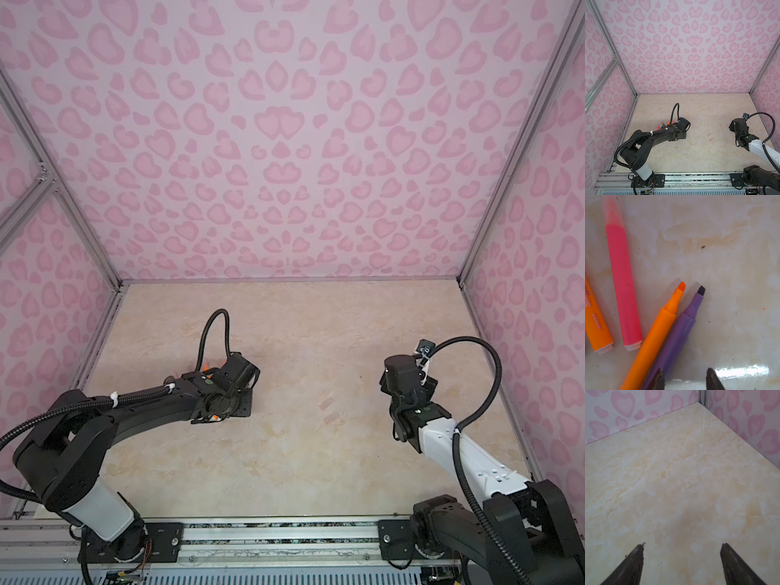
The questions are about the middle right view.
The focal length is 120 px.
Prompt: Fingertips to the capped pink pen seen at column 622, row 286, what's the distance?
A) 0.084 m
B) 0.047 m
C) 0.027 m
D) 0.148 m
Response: A)

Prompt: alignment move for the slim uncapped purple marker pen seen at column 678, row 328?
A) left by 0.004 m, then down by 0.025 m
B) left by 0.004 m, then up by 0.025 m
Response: B)

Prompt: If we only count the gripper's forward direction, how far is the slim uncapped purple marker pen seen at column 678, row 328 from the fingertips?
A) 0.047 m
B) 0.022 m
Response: B)

